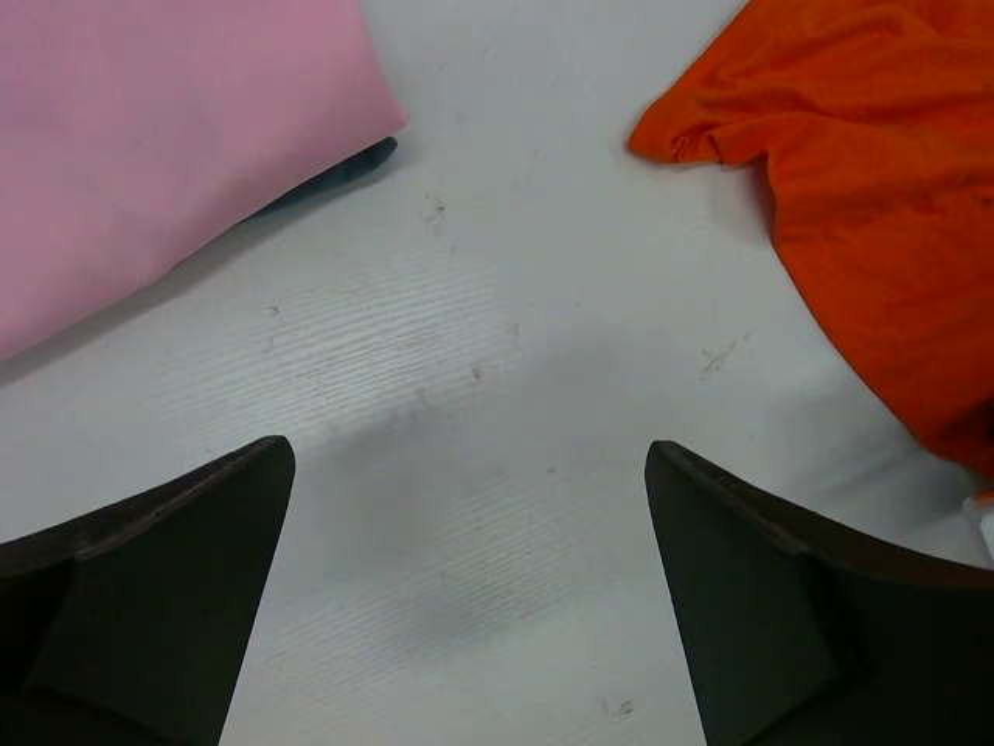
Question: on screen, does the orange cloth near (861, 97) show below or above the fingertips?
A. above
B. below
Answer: A.

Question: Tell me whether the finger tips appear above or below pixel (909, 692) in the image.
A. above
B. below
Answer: A.

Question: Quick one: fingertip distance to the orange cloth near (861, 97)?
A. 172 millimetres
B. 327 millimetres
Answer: B.

